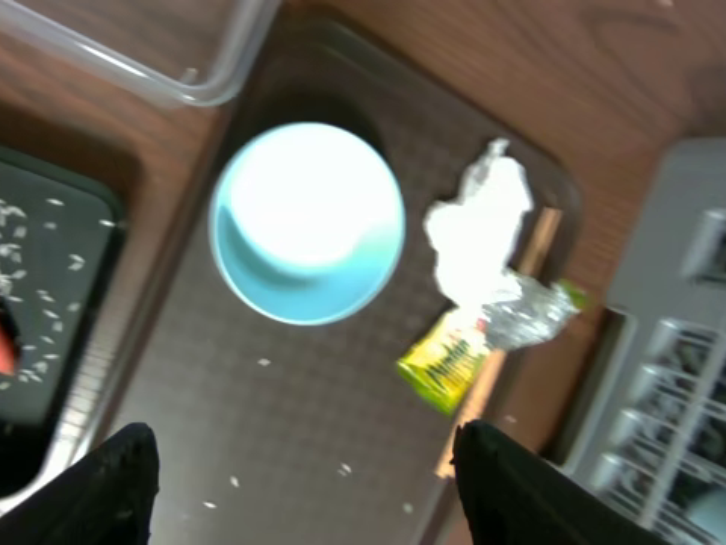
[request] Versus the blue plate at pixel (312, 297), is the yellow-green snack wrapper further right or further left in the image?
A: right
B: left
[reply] A
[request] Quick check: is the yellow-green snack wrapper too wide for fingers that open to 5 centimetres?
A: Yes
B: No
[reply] A
